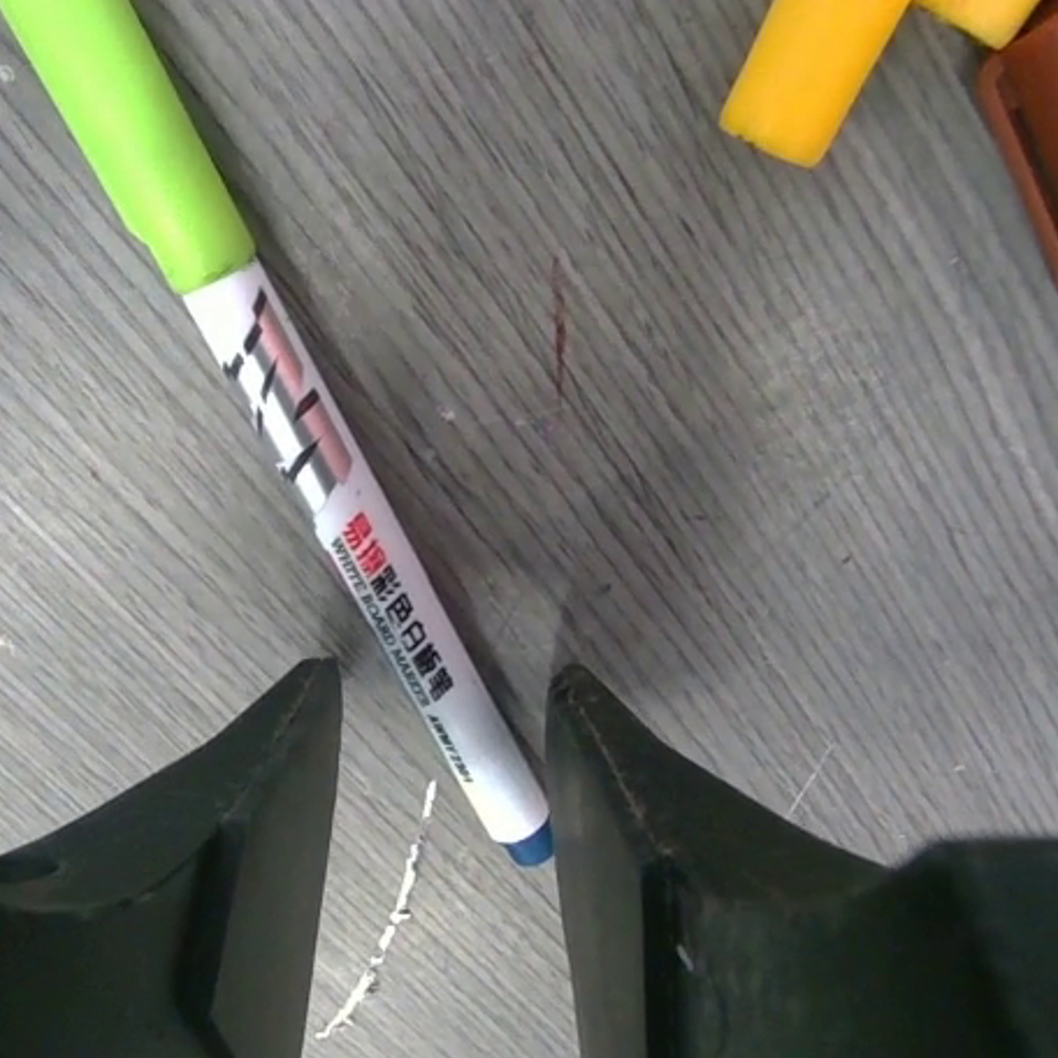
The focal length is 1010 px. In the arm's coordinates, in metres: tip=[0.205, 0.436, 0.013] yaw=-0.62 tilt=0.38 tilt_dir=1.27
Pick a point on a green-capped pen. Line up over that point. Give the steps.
Green-capped pen: at (89, 49)
Spot straight below the gripper: (436, 681)
Offset right in the picture: about -0.033 m
Offset up in the picture: about 0.084 m
Picture right, in the arm's axes = (cos(yaw), sin(yaw)) = (cos(-0.62), sin(-0.62)) = (0.814, -0.581)
Picture up, in the arm's axes = (-sin(yaw), cos(yaw)) = (0.581, 0.814)
Move = offset right * picture right + offset up * picture up = -0.033 * (0.814, -0.581) + 0.084 * (0.581, 0.814) = (0.022, 0.088) m
Goal = tip + move = (0.205, 0.436) + (0.022, 0.088) = (0.227, 0.524) m
Distance to move = sqrt(0.022^2 + 0.088^2) = 0.091 m
Lined up already (within 0.02 m)? 0.091 >= 0.02, so no
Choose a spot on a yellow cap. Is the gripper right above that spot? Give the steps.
Yellow cap: at (778, 82)
Spot straight below the gripper: (436, 681)
Offset right in the picture: about 0.035 m
Offset up in the picture: about 0.082 m
Picture right, in the arm's axes = (cos(yaw), sin(yaw)) = (cos(-0.62), sin(-0.62)) = (0.814, -0.581)
Picture up, in the arm's axes = (-sin(yaw), cos(yaw)) = (0.581, 0.814)
Move = offset right * picture right + offset up * picture up = 0.035 * (0.814, -0.581) + 0.082 * (0.581, 0.814) = (0.076, 0.046) m
Goal = tip + move = (0.205, 0.436) + (0.076, 0.046) = (0.281, 0.482) m
Distance to move = sqrt(0.076^2 + 0.046^2) = 0.089 m
Lined up (within 0.02 m)? 0.089 >= 0.02, so no
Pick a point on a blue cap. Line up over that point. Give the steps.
Blue cap: at (527, 850)
Spot straight below the gripper: (436, 681)
Offset right in the picture: about 0.015 m
Offset up in the picture: about -0.026 m
Picture right, in the arm's axes = (cos(yaw), sin(yaw)) = (cos(-0.62), sin(-0.62)) = (0.814, -0.581)
Picture up, in the arm's axes = (-sin(yaw), cos(yaw)) = (0.581, 0.814)
Move = offset right * picture right + offset up * picture up = 0.015 * (0.814, -0.581) + (-0.026) * (0.581, 0.814) = (-0.003, -0.030) m
Goal = tip + move = (0.205, 0.436) + (-0.003, -0.030) = (0.202, 0.406) m
Distance to move = sqrt((-0.003)^2 + (-0.030)^2) = 0.030 m
Lined up already (within 0.02 m)? 0.030 >= 0.02, so no
